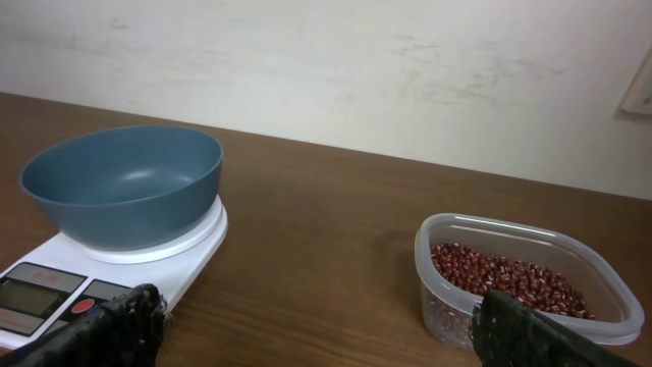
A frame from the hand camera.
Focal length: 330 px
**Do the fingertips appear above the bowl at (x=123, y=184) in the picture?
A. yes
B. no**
B

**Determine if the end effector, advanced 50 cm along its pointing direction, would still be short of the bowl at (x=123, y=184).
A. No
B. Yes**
A

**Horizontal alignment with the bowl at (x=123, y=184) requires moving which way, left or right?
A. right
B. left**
B

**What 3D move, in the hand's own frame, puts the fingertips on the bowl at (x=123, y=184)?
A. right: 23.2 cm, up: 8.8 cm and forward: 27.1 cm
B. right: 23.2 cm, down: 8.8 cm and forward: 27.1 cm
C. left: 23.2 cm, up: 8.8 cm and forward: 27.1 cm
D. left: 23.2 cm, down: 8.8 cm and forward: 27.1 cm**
D

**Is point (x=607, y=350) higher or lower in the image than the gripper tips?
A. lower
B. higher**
A

